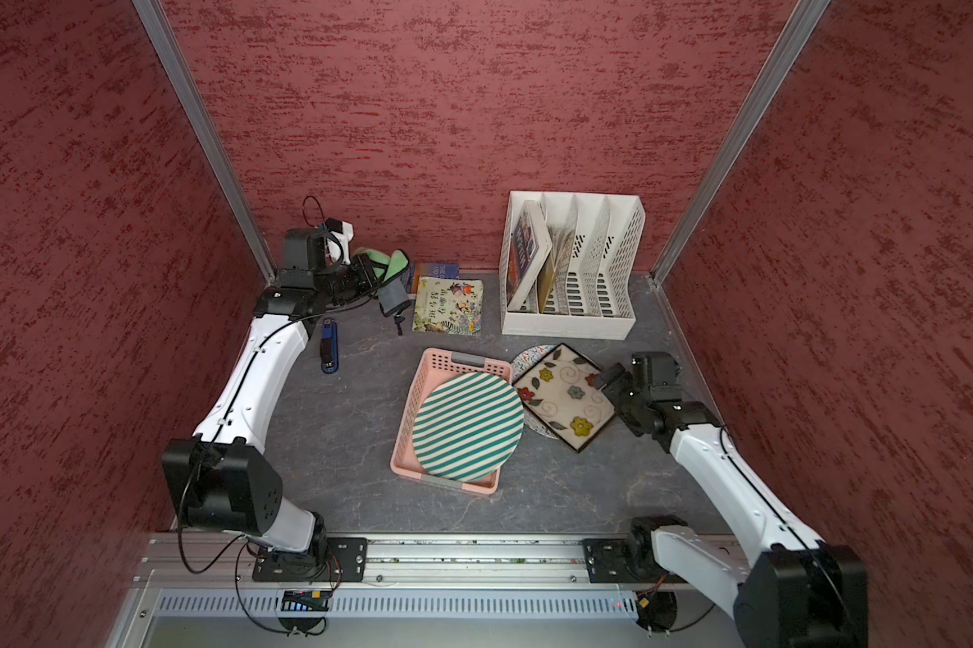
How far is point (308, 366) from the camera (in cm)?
101.9
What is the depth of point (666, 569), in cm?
62.0
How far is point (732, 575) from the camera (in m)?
0.493
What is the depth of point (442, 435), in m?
0.880
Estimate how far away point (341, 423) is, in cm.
93.1
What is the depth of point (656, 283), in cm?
127.0
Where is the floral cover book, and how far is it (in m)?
(444, 305), 1.129 m
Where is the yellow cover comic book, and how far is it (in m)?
(555, 267), 0.920 m
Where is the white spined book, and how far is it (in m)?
(531, 246), 0.955 m
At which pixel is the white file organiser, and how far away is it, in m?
(570, 265), 1.053 m
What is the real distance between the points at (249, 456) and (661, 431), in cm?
55.2
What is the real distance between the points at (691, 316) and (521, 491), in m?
0.688
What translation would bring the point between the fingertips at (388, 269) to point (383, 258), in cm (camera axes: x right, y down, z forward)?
-0.8, -2.0, -0.7
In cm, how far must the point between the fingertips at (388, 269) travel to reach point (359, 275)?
10.2
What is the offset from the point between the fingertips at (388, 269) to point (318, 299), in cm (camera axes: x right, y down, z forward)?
-7.3, 6.3, -20.1
